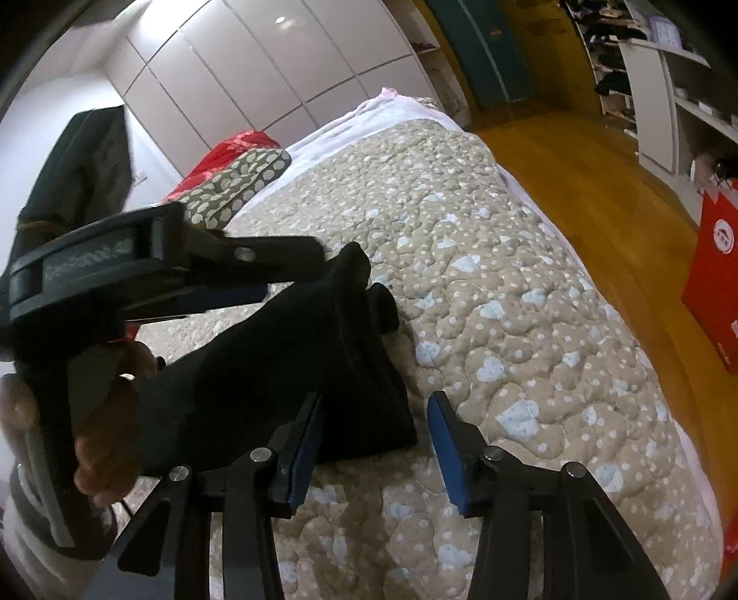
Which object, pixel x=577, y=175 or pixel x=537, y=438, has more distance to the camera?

pixel x=577, y=175

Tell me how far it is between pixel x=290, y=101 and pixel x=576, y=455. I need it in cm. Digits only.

226.5

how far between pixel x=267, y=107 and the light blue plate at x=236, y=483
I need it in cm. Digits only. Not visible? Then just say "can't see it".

can't see it

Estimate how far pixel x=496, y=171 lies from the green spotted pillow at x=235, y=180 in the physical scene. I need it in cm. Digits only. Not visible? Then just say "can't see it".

79.3

